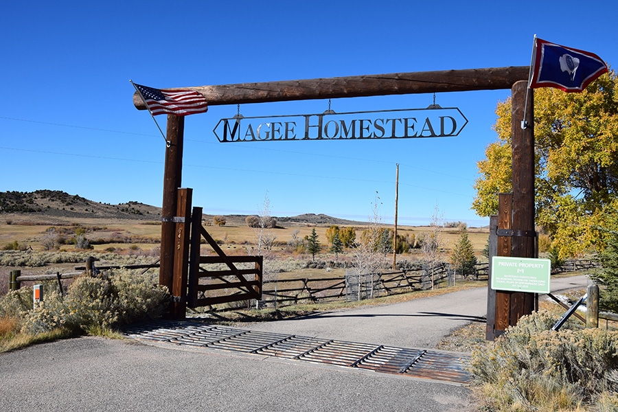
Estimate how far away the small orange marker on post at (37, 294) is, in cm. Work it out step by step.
Endpoints: (35, 284), (35, 308)
Physical size ≈ 39.0 cm
Apparent size = 308 − 284 = 24 px
Focal length ≈ 520 px
Depth = focal length × physical size ÷ apparent size = 520 × 39.0 ÷ 24 = 845.0 cm
